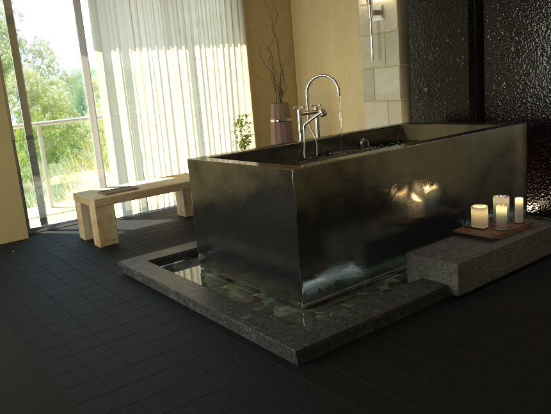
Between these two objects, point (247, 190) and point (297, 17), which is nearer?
point (247, 190)

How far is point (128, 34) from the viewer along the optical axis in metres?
5.42

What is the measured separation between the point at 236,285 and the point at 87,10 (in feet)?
11.3

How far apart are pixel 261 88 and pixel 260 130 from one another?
18.9 inches

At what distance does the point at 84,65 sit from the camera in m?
5.39

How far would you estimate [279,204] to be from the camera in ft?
9.60

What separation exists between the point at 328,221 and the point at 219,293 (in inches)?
28.2

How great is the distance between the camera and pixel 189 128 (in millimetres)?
5927

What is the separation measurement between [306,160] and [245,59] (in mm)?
2774

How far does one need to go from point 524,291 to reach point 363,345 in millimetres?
1028

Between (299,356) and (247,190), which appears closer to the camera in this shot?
(299,356)

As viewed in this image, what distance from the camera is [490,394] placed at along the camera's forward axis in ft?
6.86

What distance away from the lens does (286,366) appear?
2.41 metres

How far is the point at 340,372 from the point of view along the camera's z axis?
7.63 ft

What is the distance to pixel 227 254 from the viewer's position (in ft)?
11.3

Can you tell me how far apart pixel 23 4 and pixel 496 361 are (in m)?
4.80

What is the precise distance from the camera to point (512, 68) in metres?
4.32

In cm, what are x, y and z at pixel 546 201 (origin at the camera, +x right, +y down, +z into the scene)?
(203, -4, 432)

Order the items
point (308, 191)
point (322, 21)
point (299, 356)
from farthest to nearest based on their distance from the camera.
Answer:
point (322, 21) → point (308, 191) → point (299, 356)

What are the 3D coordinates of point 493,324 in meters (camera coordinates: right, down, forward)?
(1.00, 0.54, 2.64)

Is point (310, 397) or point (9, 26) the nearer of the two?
point (310, 397)

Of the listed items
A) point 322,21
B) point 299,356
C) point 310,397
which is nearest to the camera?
point 310,397

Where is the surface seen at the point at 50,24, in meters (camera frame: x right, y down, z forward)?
(-2.08, -1.68, 5.16)
